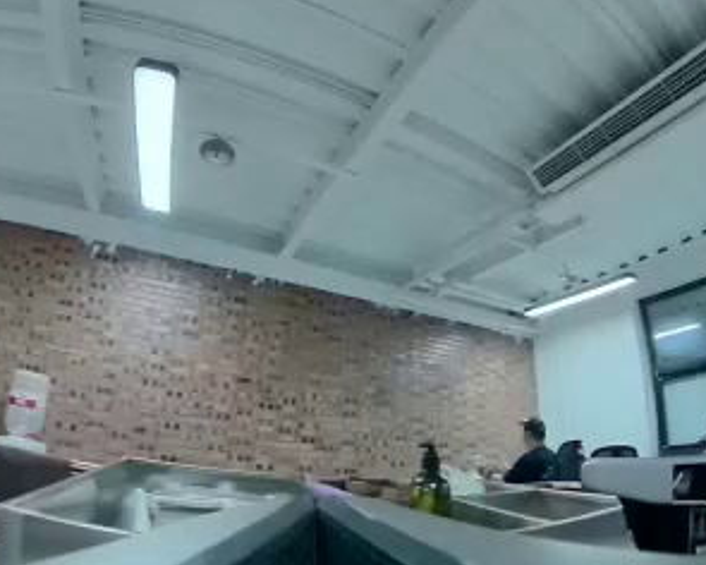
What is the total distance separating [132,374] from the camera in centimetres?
283.3

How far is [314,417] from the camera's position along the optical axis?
329.6cm

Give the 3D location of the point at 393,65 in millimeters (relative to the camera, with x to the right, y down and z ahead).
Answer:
(276, -1391, 2136)

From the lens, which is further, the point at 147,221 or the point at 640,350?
the point at 640,350

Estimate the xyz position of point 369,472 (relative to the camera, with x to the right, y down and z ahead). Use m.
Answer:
(0.194, 1.916, 3.312)

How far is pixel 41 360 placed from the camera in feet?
8.451

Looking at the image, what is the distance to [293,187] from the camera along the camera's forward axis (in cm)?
335.6

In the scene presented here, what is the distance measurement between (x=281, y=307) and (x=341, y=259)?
0.900 m

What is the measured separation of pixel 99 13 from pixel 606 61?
315.7 cm

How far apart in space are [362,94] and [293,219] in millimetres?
1769

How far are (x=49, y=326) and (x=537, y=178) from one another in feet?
15.078

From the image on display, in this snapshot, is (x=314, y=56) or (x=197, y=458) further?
(x=197, y=458)

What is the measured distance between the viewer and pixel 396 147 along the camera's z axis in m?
2.789

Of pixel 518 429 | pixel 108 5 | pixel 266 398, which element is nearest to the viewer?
pixel 108 5

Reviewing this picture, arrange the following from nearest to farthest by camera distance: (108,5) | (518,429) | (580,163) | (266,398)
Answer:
(108,5) → (580,163) → (266,398) → (518,429)

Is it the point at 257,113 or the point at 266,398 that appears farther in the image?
the point at 266,398

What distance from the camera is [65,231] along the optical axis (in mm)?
3007

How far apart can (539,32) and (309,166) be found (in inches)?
78.38

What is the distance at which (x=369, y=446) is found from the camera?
133.95 inches

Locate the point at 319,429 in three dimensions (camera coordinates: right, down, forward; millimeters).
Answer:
(-313, 1431, 3274)

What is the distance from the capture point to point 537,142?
2614 mm

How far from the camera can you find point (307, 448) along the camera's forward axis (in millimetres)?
3169

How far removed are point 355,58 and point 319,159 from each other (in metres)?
1.004
